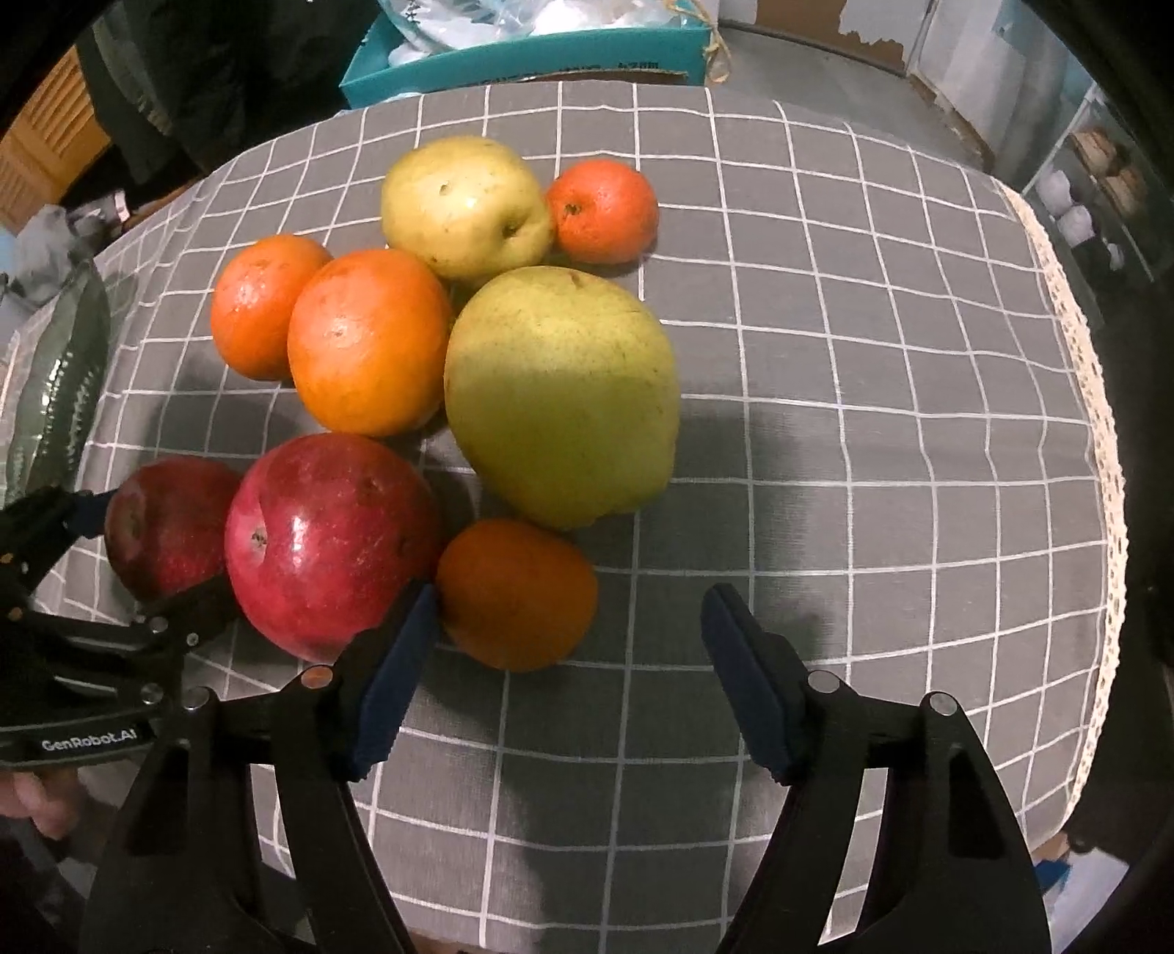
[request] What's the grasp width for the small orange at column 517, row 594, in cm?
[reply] Side to side, the width of the small orange at column 517, row 594 is about 4.4 centimetres.
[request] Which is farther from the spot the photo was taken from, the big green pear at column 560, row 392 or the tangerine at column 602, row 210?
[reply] Of the big green pear at column 560, row 392 and the tangerine at column 602, row 210, the more remote from the camera is the tangerine.
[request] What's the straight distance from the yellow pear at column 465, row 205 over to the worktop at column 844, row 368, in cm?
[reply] Measured point to point, the yellow pear at column 465, row 205 and the worktop at column 844, row 368 are 15.5 centimetres apart.
